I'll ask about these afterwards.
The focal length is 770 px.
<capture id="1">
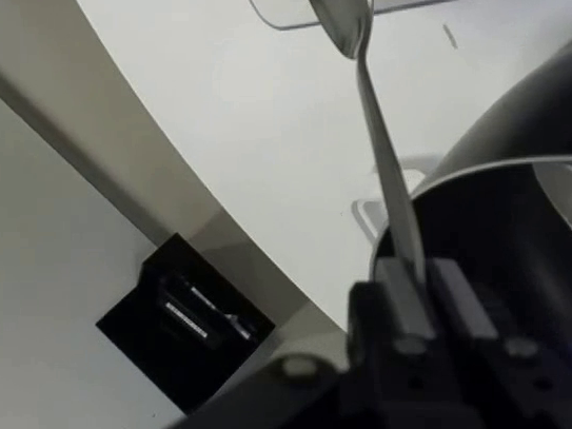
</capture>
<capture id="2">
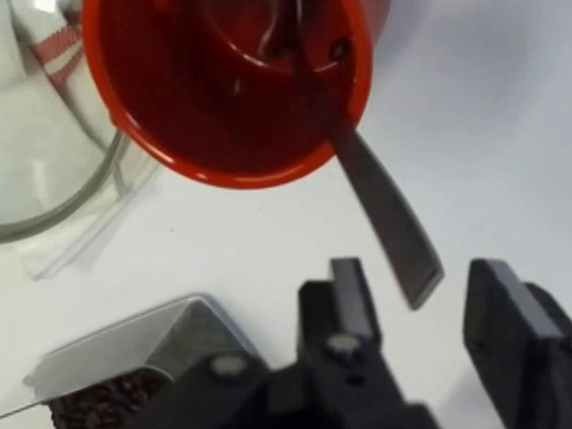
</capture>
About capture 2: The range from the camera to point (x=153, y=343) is 0.4 meters.
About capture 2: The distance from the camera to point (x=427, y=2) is 0.3 meters.
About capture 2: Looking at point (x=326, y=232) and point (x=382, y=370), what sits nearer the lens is point (x=382, y=370).
